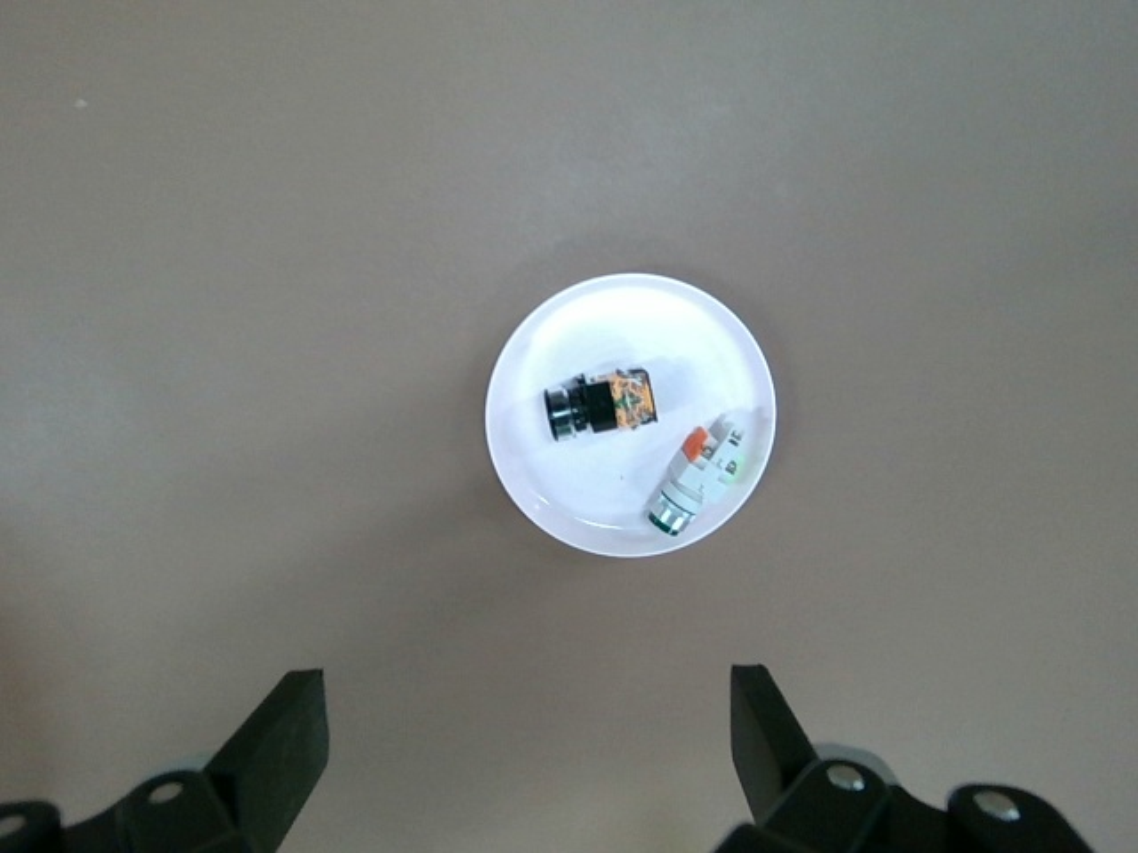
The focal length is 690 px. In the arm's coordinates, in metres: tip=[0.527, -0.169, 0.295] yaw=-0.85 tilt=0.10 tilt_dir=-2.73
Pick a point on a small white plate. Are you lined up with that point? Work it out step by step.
Small white plate: pixel (587, 487)
Going straight down, the gripper lands at: (564, 433)
Offset right in the picture ≈ 0.013 m
Offset up in the picture ≈ -0.044 m
Picture right, in the arm's axes = (cos(yaw), sin(yaw)) = (cos(-0.85), sin(-0.85)) = (0.660, -0.751)
Picture up, in the arm's axes = (-sin(yaw), cos(yaw)) = (0.751, 0.660)
Move = offset right · picture right + offset up · picture up = 0.013 · (0.660, -0.751) + (-0.044) · (0.751, 0.660) = (-0.024, -0.039) m
New position = tip + move = (0.527, -0.169) + (-0.024, -0.039) = (0.503, -0.208) m
Distance to move = √((-0.024)² + (-0.039)²) = 0.046 m
Lined up (within 0.02 m)? 0.046 ≥ 0.02, so no
